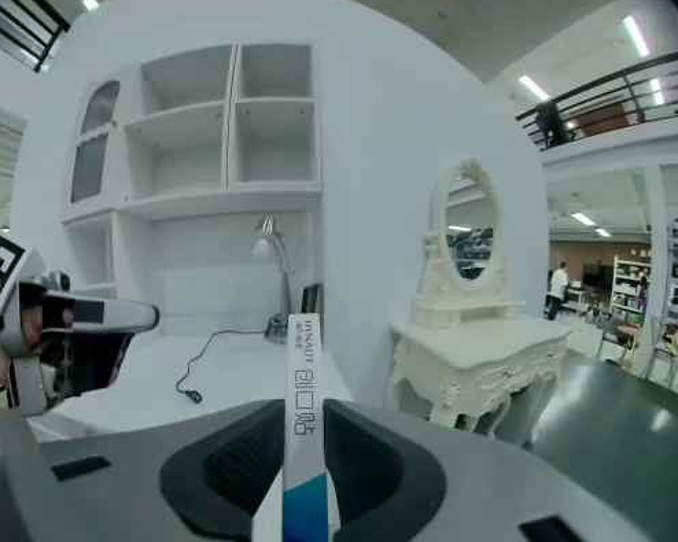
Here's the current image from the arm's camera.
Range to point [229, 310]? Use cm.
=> It's about 77.0 centimetres away.
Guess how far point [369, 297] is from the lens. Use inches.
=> Roughly 36.5 inches.
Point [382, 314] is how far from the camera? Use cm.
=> Somewhere near 95.2 centimetres.
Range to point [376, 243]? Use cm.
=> Estimated at 92.1 centimetres.
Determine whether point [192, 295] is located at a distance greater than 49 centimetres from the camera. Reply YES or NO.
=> YES
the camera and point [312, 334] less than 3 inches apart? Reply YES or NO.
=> NO
